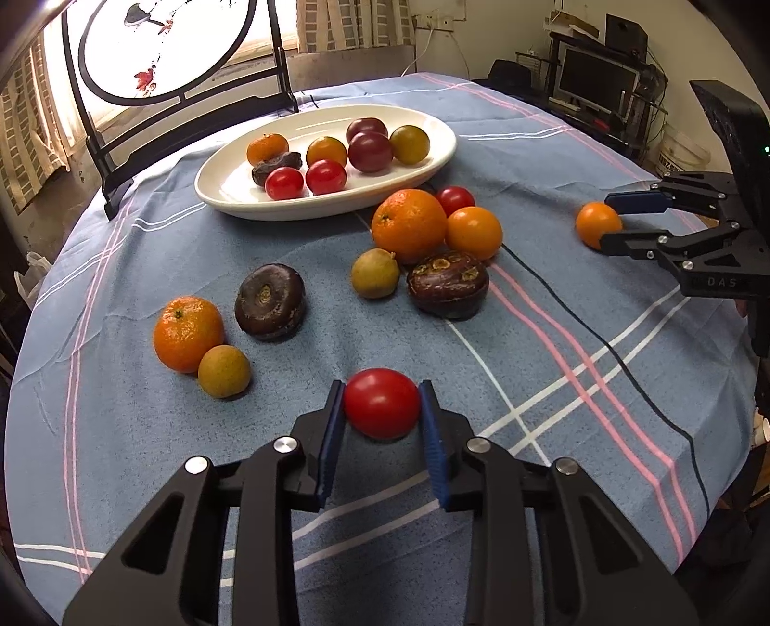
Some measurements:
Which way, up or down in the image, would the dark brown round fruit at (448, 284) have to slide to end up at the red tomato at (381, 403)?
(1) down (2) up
1
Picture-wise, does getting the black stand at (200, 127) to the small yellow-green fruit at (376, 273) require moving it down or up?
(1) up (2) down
2
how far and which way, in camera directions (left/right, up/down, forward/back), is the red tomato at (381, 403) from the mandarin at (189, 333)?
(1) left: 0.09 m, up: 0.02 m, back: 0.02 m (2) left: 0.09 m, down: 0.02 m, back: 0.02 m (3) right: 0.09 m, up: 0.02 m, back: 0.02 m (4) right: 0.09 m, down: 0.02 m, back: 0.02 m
4
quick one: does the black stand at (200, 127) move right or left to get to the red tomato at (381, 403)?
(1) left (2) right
2
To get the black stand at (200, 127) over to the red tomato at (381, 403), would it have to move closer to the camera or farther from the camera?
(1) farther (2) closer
2
